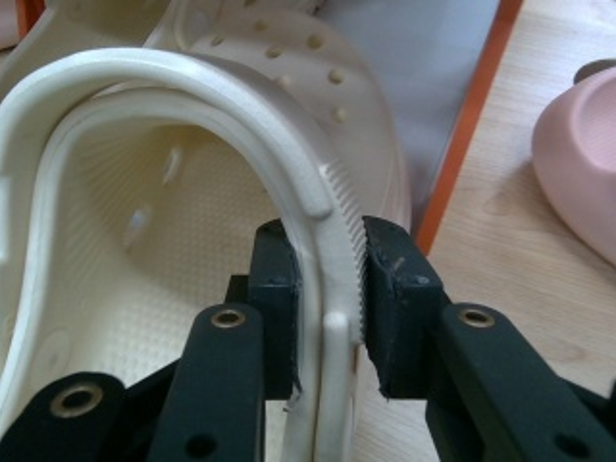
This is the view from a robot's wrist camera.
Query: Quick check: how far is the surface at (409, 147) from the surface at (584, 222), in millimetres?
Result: Roughly 84 mm in a straight line.
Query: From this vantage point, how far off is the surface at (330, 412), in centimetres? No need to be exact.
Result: 9 cm from the camera.
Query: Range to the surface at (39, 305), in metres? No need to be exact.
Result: About 0.11 m.
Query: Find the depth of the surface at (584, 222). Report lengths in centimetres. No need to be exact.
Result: 18 cm or so.
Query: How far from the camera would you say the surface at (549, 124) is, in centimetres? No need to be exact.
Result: Around 19 cm.
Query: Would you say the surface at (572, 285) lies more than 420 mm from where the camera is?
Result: no
